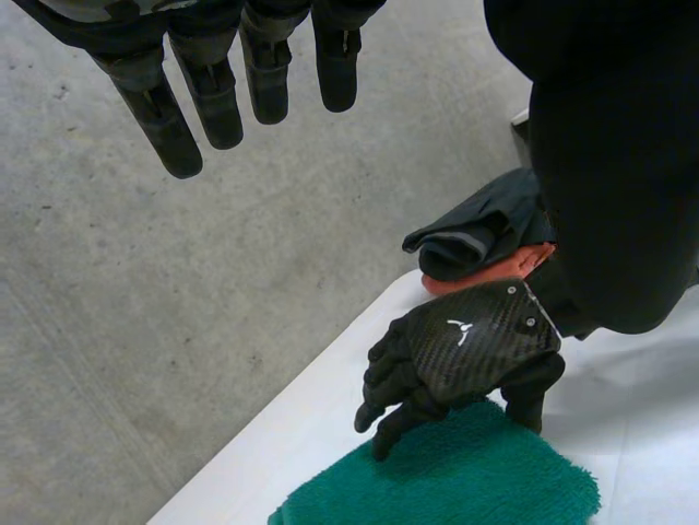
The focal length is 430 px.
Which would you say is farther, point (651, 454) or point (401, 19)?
point (401, 19)

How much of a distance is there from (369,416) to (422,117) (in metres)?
1.079

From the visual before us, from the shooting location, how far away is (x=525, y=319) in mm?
278

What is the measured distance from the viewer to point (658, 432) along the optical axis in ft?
0.984

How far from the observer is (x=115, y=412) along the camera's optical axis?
22.51 inches

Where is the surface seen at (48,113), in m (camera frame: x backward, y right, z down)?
(-0.595, -0.423, -0.214)

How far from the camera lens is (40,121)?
586 millimetres

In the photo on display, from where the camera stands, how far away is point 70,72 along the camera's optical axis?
0.624m

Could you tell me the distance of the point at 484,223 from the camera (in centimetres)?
62.7

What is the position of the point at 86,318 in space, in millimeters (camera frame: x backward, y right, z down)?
(-573, -355, 71)

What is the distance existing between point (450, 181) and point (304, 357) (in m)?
0.747

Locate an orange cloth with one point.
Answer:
[483,275]

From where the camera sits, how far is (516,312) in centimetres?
28.2

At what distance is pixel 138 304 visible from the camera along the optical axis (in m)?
0.621

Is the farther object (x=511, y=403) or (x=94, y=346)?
(x=94, y=346)

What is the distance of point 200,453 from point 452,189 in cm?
96.9

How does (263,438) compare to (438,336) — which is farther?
(263,438)

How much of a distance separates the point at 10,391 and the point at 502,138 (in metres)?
1.592
